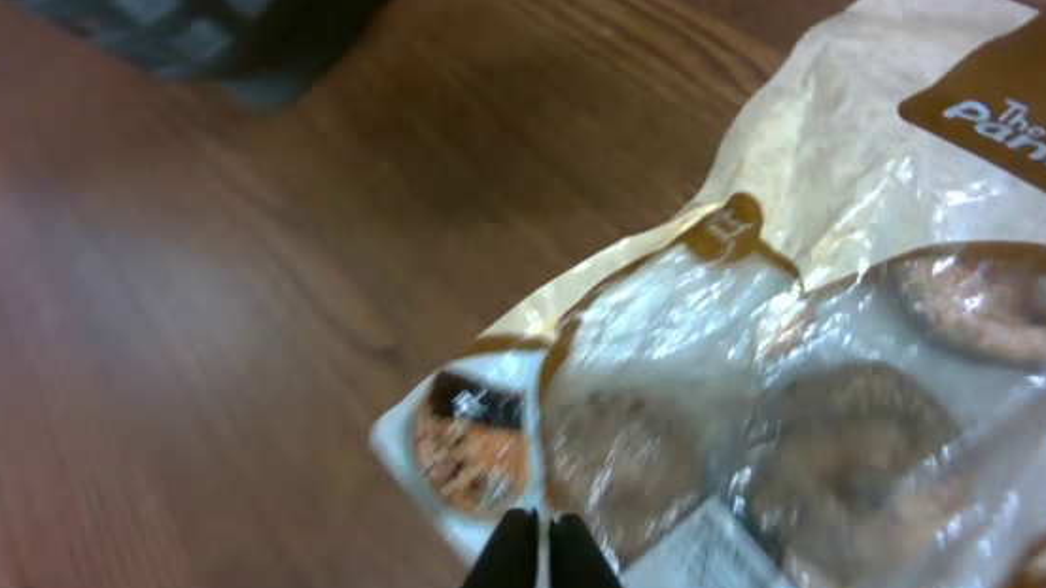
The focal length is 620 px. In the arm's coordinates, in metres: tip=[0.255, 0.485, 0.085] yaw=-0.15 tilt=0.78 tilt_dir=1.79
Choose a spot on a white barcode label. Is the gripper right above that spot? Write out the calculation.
White barcode label: at (708, 568)
Where the gripper would land: (633, 529)
Gap right in the image ≈ 0.017 m
Gap up in the image ≈ -0.008 m
Image right, in the arm's axes = (cos(yaw), sin(yaw)) = (cos(-0.15), sin(-0.15)) = (0.989, -0.149)
Image up, in the arm's axes = (-sin(yaw), cos(yaw)) = (0.149, 0.989)
Move = gap right · image right + gap up · image up = 0.017 · (0.989, -0.149) + (-0.008) · (0.149, 0.989) = (0.016, -0.010) m
New position = tip + move = (0.255, 0.485) + (0.016, -0.010) = (0.271, 0.475) m
Length of the move = √(0.016² + (-0.010)²) = 0.019 m
Lined up (within 0.02 m)? 0.019 < 0.02, so yes
